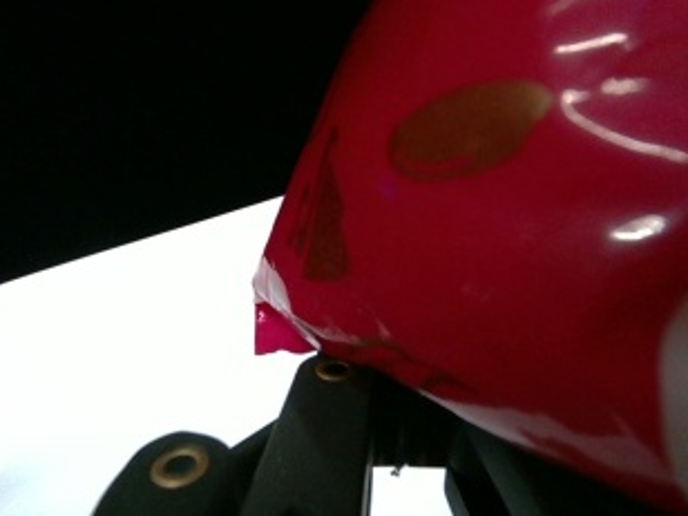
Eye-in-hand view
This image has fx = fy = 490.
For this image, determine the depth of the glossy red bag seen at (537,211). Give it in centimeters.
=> 5.0 cm
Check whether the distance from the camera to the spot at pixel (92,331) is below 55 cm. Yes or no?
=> yes
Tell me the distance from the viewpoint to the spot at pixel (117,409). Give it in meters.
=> 0.243 m
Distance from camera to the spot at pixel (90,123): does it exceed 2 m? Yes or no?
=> no
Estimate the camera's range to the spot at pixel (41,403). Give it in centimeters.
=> 25.2 cm
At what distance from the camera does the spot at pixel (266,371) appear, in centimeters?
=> 25.7 cm
